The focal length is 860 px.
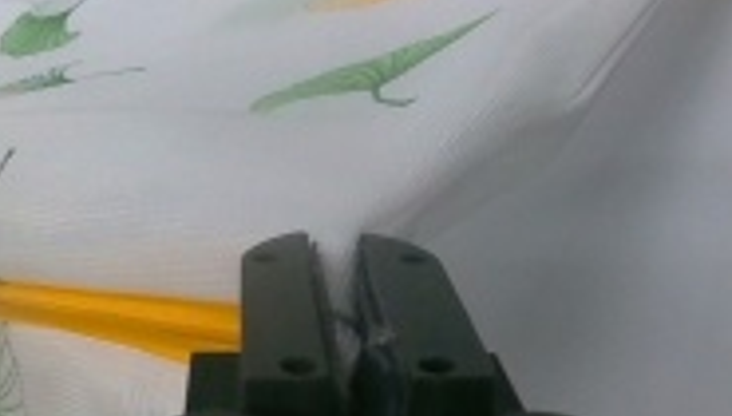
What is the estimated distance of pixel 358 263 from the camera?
116mm

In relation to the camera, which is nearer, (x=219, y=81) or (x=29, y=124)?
(x=29, y=124)

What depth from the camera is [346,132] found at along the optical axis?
177 mm

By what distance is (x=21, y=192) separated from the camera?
7.87 inches

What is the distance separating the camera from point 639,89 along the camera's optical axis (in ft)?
0.696

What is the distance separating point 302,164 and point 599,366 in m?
0.069

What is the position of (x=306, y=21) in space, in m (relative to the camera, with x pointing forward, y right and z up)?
(0.273, -0.020, 0.058)

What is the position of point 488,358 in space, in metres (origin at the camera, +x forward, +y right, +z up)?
(0.083, 0.011, -0.014)

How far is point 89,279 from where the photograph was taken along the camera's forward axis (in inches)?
7.14

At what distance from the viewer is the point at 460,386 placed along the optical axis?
3.12 inches

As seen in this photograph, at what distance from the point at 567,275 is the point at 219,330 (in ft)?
0.243

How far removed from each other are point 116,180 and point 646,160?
0.383 feet

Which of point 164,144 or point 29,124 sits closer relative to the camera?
point 164,144

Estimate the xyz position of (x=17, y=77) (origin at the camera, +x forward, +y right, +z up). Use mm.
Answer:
(322, -135, 51)

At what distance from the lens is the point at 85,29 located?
12.90 inches

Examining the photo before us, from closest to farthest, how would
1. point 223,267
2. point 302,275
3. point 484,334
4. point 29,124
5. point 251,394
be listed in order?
1. point 251,394
2. point 302,275
3. point 223,267
4. point 484,334
5. point 29,124

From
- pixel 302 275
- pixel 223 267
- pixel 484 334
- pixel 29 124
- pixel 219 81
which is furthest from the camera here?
pixel 219 81

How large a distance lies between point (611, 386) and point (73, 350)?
12.1 cm

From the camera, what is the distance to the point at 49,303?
0.195 meters

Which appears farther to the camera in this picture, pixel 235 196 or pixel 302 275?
pixel 235 196

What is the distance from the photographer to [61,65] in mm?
316

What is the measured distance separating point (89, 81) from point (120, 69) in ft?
0.042

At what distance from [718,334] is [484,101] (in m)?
0.061
